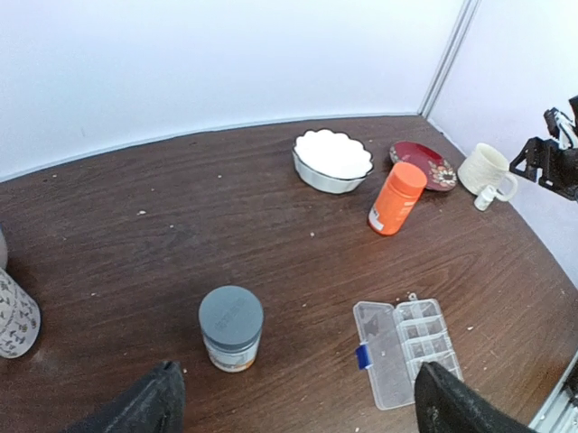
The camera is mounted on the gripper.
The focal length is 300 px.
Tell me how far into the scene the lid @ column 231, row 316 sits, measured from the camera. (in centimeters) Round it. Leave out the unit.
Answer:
23
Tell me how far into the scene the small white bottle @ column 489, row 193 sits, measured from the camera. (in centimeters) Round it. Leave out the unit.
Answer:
54
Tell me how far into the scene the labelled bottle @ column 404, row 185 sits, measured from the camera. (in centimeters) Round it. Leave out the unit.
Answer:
39
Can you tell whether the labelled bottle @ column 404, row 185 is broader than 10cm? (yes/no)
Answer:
No
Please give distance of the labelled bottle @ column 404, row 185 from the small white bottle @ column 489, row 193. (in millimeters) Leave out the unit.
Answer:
293
